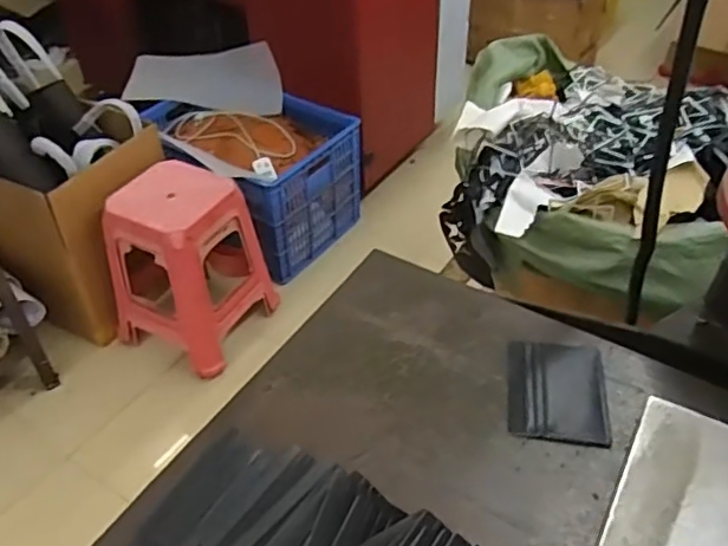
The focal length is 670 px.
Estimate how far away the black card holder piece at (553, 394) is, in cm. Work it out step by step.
Opposite edges: (558, 344), (558, 441)
Actual size ≈ 8.6 cm
Apparent size = 441 - 344 = 97 px
Depth = focal length · actual size / apparent size = 670 · 8.6 / 97 = 59.4 cm
